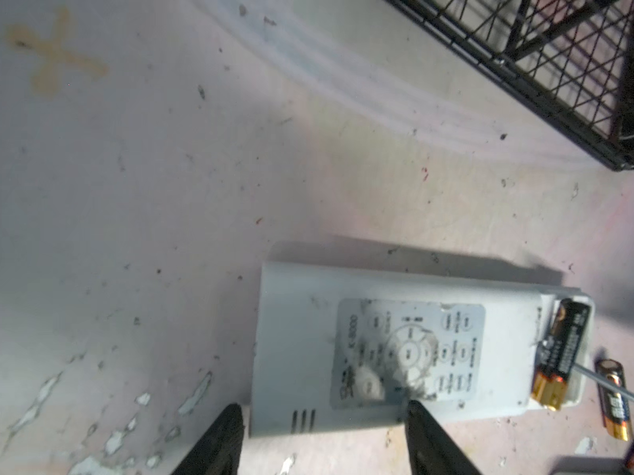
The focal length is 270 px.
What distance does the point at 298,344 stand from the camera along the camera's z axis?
0.087 m

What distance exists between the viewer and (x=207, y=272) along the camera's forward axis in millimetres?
92

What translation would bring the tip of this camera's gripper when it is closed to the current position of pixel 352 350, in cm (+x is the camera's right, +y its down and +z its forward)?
(1.2, -2.1, 0.0)

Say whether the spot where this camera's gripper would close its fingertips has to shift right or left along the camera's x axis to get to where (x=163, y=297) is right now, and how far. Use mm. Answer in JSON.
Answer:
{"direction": "left", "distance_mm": 52}

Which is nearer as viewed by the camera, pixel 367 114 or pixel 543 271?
pixel 367 114

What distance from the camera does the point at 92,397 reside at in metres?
0.084

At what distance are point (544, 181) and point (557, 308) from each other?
0.062m

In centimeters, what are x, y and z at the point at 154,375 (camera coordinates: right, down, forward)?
(-5.5, 4.4, 8.8)

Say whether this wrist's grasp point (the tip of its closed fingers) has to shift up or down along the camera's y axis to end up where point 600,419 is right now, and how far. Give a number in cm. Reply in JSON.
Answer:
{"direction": "down", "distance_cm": 4.2}

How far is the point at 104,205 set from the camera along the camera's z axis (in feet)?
0.280

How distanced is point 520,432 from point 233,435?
0.148 meters

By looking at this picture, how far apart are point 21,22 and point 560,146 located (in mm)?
211

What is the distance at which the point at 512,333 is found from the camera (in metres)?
0.096

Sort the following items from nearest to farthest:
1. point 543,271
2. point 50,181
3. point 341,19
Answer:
point 50,181 < point 341,19 < point 543,271

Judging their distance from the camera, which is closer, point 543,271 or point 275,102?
point 275,102

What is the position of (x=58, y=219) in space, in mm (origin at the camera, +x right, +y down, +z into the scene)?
(-78, -5, 82)

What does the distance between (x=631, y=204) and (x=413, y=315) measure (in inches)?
6.32

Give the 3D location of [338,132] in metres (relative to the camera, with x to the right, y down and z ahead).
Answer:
(0.008, -0.037, 0.105)

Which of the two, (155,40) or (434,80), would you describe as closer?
(155,40)

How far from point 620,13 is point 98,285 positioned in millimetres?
254

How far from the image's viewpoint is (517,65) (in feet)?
0.379

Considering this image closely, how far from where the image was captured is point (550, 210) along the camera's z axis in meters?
0.133

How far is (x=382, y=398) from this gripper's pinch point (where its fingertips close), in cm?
2.3

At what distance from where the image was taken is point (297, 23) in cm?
10.1

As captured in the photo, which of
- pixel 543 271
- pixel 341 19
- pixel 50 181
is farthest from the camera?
pixel 543 271

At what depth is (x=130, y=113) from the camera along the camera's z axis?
8.7 cm

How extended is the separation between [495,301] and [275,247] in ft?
0.271
